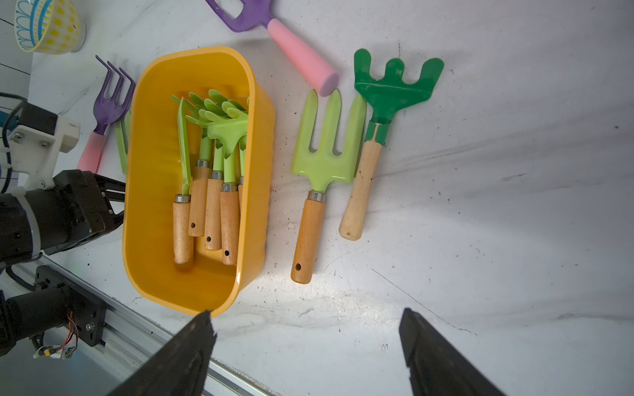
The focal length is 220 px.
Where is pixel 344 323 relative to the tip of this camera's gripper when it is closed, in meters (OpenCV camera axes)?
(0.036, 0.071, 0.136)

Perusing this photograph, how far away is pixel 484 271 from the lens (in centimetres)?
19.0

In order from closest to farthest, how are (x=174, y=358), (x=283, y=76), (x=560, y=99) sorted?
(x=174, y=358) → (x=560, y=99) → (x=283, y=76)

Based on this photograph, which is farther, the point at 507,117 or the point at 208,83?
the point at 208,83

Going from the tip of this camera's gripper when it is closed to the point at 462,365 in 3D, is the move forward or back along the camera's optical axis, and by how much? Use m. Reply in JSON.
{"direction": "back", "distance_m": 0.029}

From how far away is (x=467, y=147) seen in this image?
19.6cm

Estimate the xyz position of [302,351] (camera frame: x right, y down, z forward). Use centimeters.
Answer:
(-0.8, 15.9, 24.6)

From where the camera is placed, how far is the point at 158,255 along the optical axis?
275mm

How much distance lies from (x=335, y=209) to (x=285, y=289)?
0.341ft

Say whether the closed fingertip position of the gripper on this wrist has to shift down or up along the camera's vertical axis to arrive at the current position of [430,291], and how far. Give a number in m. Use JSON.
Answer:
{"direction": "down", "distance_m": 0.029}

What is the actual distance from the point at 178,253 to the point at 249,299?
4.09 inches

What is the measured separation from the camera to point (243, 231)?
200 millimetres

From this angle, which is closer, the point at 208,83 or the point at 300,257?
the point at 300,257

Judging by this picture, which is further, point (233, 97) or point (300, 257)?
point (233, 97)

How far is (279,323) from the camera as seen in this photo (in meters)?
0.257

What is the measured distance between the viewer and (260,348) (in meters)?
0.265

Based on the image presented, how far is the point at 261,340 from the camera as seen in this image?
0.265m

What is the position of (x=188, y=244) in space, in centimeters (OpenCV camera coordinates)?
(-15.3, 5.4, 28.0)

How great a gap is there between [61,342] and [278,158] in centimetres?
49.9

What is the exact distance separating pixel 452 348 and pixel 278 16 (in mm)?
323

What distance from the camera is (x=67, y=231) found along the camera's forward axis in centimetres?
21.3

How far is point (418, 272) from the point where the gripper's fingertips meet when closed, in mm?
152

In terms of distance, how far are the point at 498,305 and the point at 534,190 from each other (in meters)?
0.093

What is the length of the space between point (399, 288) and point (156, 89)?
1.092 ft

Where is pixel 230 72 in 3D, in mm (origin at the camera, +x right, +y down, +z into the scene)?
(-86, -126, 239)

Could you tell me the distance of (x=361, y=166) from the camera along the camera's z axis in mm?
209

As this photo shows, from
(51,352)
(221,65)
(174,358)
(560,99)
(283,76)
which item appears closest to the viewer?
(174,358)
